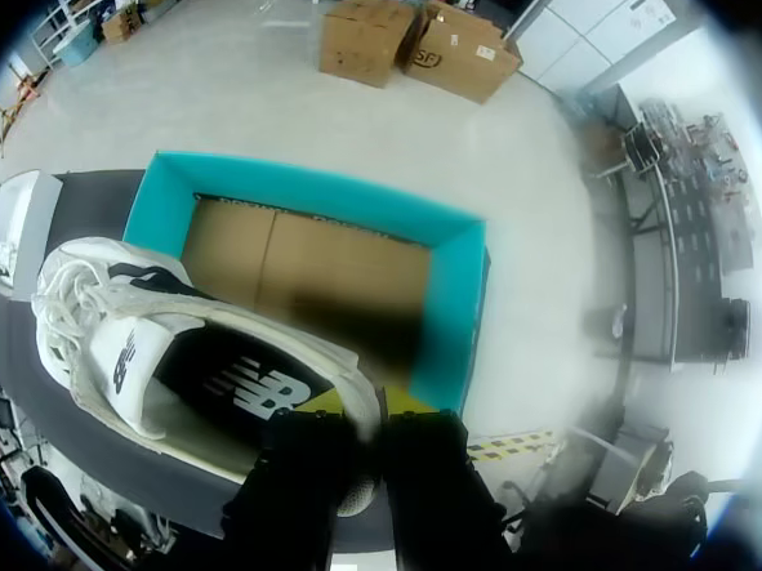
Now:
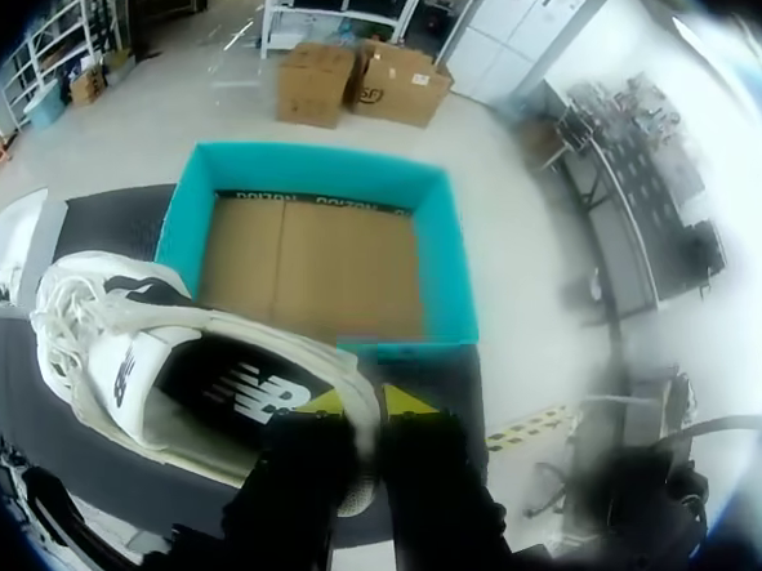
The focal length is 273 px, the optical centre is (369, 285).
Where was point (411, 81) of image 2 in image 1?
[475, 53]
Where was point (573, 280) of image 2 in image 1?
[598, 307]
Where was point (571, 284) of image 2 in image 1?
[596, 311]
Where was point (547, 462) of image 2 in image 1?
[516, 482]
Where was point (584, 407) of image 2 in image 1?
[569, 438]
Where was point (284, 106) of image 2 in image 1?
[327, 58]
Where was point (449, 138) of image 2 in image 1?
[506, 121]
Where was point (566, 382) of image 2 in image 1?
[561, 407]
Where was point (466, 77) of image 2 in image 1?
[536, 59]
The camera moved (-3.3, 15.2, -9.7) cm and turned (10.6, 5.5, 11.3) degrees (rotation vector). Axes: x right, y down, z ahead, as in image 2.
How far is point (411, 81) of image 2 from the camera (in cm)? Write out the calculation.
Match in image 1: (475, 53)
Lens distortion: too large to triangulate
Estimated depth ≈ 143.9 cm
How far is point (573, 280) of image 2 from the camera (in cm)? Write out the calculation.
Match in image 1: (598, 307)
Lens distortion: too large to triangulate
Estimated depth ≈ 175.8 cm
